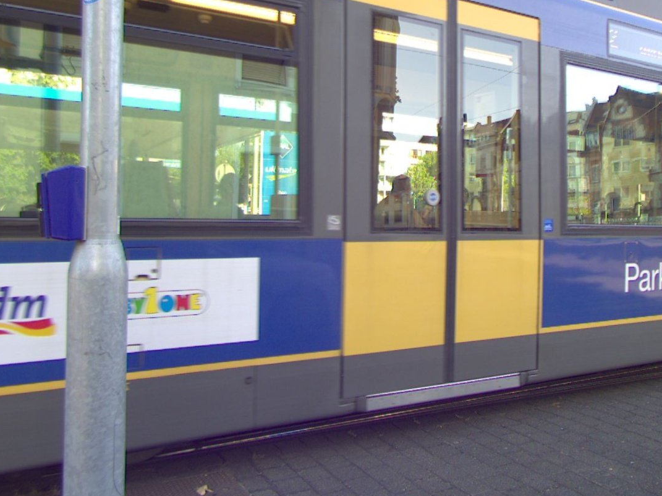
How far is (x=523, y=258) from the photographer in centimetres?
405

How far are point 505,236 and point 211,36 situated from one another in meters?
2.23

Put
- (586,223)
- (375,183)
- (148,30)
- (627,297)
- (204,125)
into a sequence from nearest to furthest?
(148,30) < (204,125) < (375,183) < (586,223) < (627,297)

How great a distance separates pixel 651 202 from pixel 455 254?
7.57 ft

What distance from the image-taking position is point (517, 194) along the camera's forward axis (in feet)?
13.1

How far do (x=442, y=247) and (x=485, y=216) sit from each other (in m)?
0.38

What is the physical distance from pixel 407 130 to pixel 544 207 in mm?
1321

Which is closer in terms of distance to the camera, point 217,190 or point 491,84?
point 217,190

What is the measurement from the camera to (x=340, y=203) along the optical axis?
6.32 m

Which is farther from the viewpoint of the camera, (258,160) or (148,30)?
(258,160)

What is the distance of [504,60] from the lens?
3.93 metres

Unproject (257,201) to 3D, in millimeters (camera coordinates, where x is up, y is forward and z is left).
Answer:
(234, 3181, 380)

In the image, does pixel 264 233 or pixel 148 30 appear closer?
pixel 148 30

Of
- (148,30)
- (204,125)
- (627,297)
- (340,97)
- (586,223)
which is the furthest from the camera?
(340,97)

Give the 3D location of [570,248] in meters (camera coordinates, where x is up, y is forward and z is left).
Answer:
(0.00, 4.28, -1.72)

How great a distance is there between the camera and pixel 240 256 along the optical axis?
3.15 meters

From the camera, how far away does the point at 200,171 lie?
3138mm

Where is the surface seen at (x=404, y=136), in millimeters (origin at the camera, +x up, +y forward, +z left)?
(634, 3554, -435)

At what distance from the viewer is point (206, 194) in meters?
3.04

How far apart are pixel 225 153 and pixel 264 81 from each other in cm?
43

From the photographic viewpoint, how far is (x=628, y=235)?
4.61 metres

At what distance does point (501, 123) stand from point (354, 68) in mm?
2318

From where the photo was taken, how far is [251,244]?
10.4 feet
